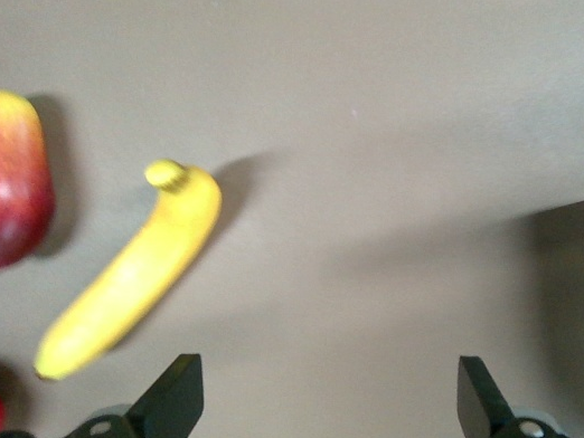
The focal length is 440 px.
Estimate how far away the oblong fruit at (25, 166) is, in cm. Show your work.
Physical span ≈ 10.8 cm
Endpoints: (25, 98), (25, 256)
Span in the image = 256 - 98 = 158 px
Distance from the camera = focal length · physical span / span in the image = 440 · 10.8 / 158 = 30.1 cm
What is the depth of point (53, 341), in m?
0.292
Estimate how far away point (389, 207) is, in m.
0.333
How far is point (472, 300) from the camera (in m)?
0.341
